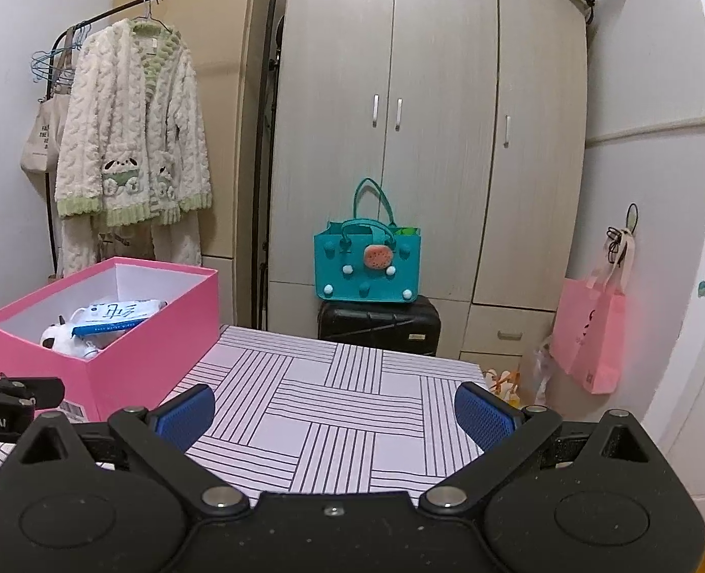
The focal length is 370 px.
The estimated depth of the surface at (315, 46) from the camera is 104.1 centimeters.
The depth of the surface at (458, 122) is 110.0 centimeters.
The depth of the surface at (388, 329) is 107.2 centimeters.
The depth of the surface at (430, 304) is 116.4 centimeters.
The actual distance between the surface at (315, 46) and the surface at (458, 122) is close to 51.9 centimeters.
